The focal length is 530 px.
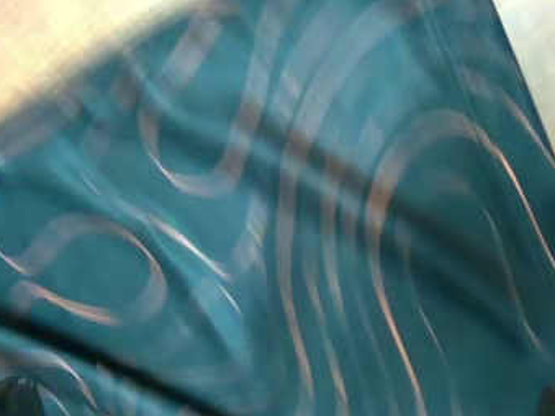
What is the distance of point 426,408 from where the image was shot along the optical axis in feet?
0.630

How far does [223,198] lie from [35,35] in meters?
0.101

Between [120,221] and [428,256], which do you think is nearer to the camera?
[428,256]

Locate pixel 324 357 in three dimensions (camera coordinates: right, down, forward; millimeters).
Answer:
(18, 56, 198)

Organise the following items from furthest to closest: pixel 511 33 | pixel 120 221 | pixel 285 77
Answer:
pixel 120 221 > pixel 285 77 > pixel 511 33

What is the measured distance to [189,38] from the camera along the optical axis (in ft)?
0.645

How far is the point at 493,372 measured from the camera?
18.3 centimetres

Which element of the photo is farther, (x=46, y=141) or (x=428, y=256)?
(x=46, y=141)

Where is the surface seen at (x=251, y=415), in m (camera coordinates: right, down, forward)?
(-0.010, 0.082, 0.209)

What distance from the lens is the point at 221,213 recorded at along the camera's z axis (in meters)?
0.203

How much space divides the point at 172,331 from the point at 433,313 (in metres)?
0.102

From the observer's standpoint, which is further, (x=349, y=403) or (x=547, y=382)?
(x=349, y=403)

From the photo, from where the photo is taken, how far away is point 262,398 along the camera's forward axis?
207mm

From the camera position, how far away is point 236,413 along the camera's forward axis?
0.211 meters

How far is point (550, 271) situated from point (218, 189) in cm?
12.0

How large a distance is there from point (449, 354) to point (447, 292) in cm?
2.3

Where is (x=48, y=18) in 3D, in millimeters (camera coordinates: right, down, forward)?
(-90, -74, 210)

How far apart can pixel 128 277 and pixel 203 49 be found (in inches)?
3.74

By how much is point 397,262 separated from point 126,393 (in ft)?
0.414

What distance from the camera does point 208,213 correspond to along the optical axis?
0.204 metres

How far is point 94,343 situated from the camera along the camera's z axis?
0.741 ft

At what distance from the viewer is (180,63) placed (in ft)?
0.652

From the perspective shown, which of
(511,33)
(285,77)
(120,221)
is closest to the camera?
(511,33)
